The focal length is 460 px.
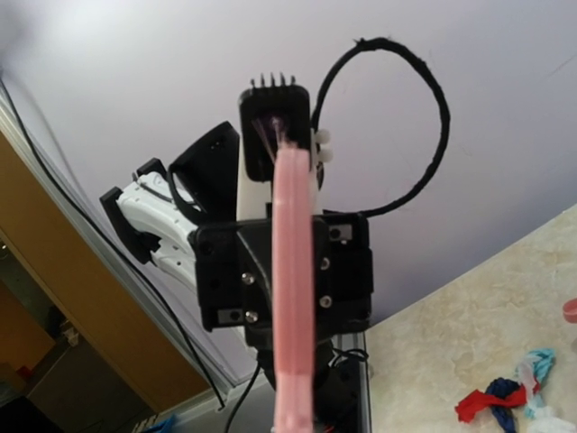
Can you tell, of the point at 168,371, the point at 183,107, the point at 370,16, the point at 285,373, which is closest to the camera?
the point at 285,373

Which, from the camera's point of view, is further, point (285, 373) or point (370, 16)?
point (370, 16)

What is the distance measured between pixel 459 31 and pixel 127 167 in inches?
21.52

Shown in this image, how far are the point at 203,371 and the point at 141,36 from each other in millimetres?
549

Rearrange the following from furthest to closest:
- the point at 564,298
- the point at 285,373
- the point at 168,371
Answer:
the point at 168,371 > the point at 564,298 > the point at 285,373

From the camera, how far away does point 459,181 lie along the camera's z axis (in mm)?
686

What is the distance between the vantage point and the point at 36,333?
323.0cm

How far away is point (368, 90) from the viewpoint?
654mm

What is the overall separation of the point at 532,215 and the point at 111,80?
2.296ft

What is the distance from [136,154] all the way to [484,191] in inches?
21.74

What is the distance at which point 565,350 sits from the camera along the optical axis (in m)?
0.42

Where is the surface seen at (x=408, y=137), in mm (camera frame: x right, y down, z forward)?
(187, -118, 671)

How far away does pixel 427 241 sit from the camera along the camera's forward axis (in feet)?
2.38

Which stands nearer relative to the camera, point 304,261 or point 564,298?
point 304,261

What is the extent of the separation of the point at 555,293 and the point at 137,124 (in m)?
0.63

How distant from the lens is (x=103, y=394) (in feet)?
9.08

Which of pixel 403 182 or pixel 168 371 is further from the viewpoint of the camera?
pixel 168 371

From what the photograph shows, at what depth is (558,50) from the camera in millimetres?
601

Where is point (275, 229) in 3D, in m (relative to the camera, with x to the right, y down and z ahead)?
(-0.002, 0.003, 0.123)

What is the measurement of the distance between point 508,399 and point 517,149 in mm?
401

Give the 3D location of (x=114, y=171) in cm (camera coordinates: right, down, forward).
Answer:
(-27.6, -7.3, 71.9)

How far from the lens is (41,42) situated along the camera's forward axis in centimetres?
64.8

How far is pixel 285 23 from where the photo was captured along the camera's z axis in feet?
2.03
